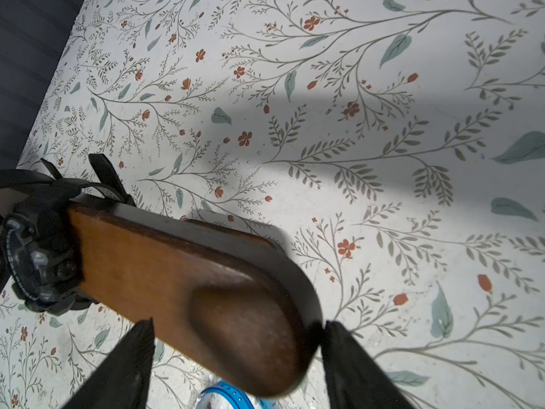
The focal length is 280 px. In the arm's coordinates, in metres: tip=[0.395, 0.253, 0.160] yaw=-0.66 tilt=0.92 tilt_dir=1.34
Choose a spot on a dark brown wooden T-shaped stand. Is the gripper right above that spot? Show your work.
Dark brown wooden T-shaped stand: at (229, 299)
Where the gripper would land: (241, 337)
Error right in the image ≈ 0.000 m
Error up in the image ≈ 0.011 m
Image right, in the arm's axes = (cos(yaw), sin(yaw)) = (cos(-0.66), sin(-0.66)) = (0.790, -0.613)
Image up, in the arm's axes = (-sin(yaw), cos(yaw)) = (0.613, 0.790)
Move = error right * image right + error up * image up = 0.000 * (0.790, -0.613) + 0.011 * (0.613, 0.790) = (0.007, 0.009) m
Goal = tip + move = (0.395, 0.253) + (0.007, 0.009) = (0.402, 0.262) m
Distance to move = sqrt(0.007^2 + 0.009^2) = 0.011 m
Lined up (within 0.02 m)? 0.011 < 0.02, so yes
